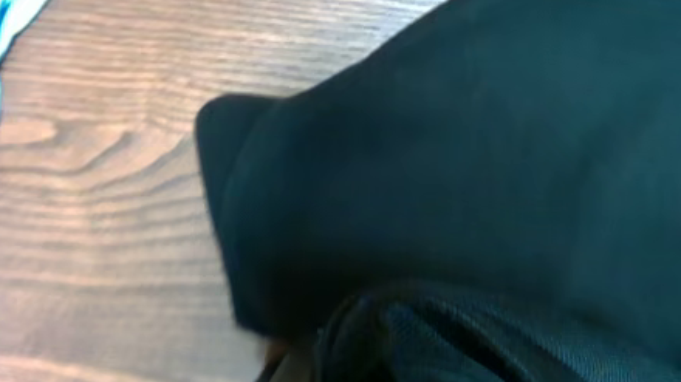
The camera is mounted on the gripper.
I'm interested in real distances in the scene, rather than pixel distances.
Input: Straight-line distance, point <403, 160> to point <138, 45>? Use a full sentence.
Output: The segment joining point <403, 160> and point <138, 45> has a length of 145 mm.
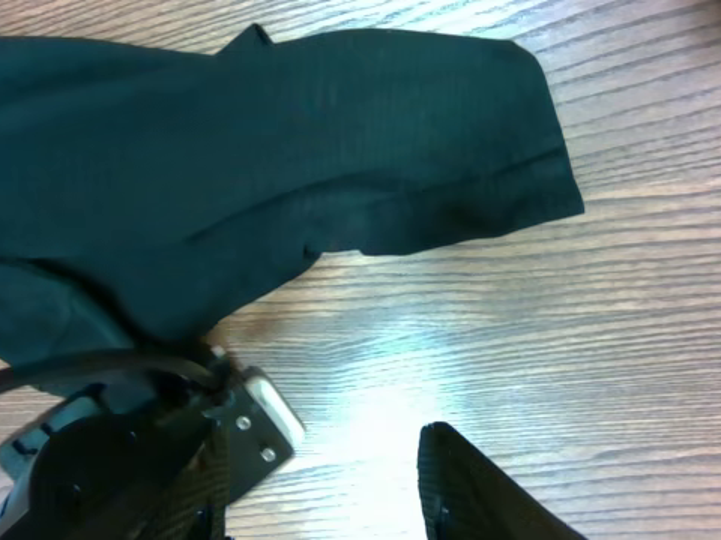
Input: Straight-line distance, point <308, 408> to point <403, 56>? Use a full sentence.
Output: The segment joining point <308, 408> and point <403, 56> has a length of 239 mm.
